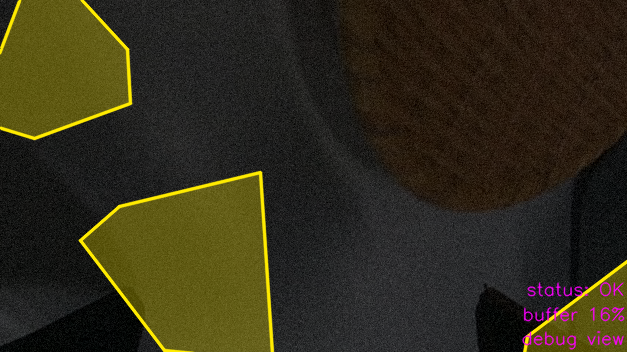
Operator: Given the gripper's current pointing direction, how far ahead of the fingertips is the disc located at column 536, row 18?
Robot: 7.1 centimeters
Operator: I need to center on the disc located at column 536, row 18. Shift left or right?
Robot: right
